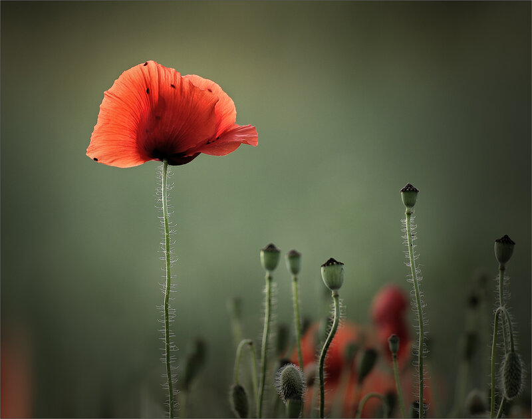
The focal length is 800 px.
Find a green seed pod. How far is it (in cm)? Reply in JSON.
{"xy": [512, 375], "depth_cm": 31.0}
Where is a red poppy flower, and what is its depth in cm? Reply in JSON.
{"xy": [164, 120], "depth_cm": 33.9}
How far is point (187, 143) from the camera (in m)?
0.342
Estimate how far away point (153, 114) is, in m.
0.339
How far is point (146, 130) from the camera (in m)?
0.339
